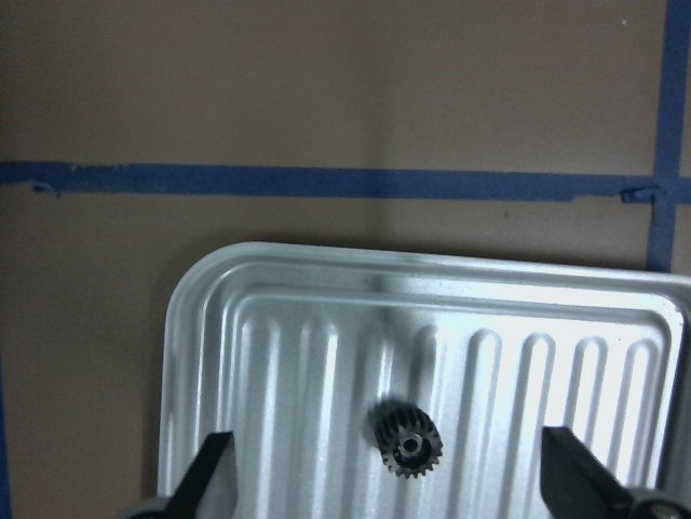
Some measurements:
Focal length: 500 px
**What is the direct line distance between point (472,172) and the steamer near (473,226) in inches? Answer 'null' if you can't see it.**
null

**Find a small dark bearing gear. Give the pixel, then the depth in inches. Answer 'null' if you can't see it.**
(410,443), 6.9 inches

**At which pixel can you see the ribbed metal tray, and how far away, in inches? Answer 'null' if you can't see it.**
(540,314), 7.0 inches

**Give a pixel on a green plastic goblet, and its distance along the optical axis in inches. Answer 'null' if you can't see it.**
null

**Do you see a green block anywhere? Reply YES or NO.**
NO

